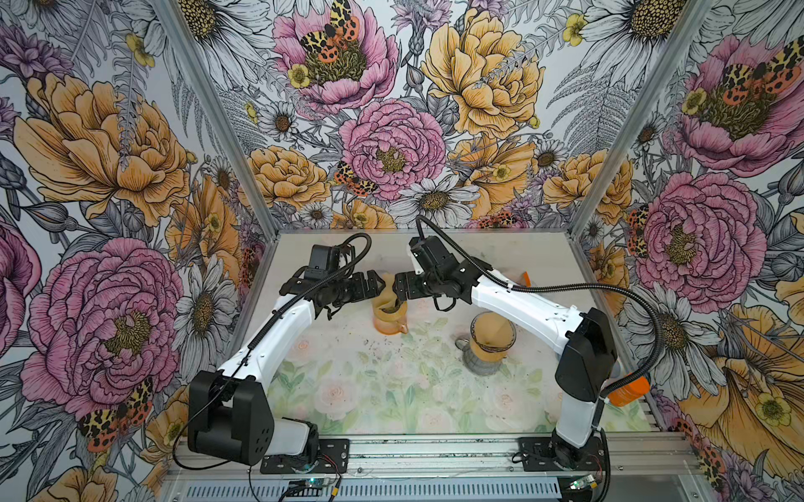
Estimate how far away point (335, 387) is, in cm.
85.8
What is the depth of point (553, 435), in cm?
66.8
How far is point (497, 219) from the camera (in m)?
1.263
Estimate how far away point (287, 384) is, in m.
0.865
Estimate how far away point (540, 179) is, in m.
1.118
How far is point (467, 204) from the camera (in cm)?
119.9
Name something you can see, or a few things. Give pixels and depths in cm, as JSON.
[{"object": "clear grey glass carafe", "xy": [462, 340], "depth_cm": 86.9}, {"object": "wooden ring holder front", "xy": [479, 353], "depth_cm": 80.8}, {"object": "orange glass carafe", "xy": [387, 328], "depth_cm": 97.3}]
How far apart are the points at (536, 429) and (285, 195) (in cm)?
107.9
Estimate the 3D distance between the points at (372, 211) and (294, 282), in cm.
65.5
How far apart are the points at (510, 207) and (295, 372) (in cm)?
92.9
